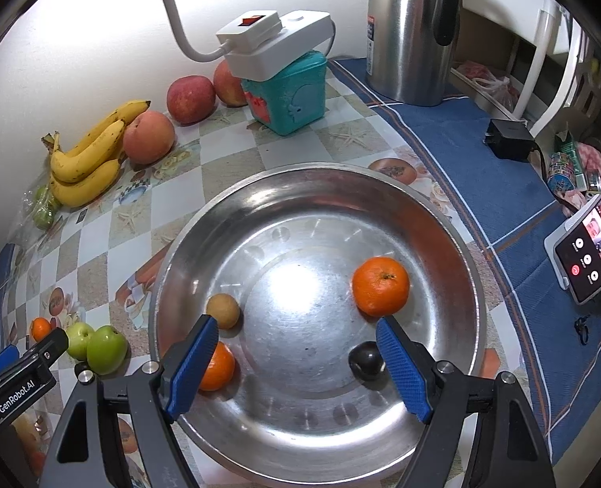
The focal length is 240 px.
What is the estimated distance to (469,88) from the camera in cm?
31.1

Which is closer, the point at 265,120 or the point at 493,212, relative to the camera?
the point at 493,212

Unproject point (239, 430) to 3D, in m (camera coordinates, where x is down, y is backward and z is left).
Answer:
(0.129, -0.128, 0.042)

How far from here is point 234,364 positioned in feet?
0.484

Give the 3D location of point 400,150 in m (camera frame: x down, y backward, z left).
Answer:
(-0.101, -0.232, -0.107)

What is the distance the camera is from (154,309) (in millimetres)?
150

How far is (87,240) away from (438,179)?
0.422 meters

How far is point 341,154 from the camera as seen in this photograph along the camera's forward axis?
0.237 meters

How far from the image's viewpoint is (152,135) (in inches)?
9.24

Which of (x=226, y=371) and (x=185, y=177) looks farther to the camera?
(x=185, y=177)

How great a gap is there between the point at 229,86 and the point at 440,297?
1.108ft

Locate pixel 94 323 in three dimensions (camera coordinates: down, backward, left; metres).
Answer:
(0.083, -0.181, 0.220)

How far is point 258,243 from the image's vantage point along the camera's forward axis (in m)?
0.198

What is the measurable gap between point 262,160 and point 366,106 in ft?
0.526

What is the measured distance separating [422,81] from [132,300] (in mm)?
430

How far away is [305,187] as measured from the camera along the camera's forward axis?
19.6cm

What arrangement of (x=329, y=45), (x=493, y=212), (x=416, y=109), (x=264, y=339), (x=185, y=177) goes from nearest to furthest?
1. (x=264, y=339)
2. (x=493, y=212)
3. (x=185, y=177)
4. (x=416, y=109)
5. (x=329, y=45)

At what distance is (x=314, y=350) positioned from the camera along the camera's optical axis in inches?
6.31

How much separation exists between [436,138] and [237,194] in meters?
0.238

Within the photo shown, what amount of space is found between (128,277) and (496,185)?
40.8 cm

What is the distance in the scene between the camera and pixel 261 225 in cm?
20.2

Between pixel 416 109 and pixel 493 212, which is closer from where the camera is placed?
pixel 493 212

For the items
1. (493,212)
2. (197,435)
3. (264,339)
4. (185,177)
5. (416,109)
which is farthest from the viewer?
(416,109)
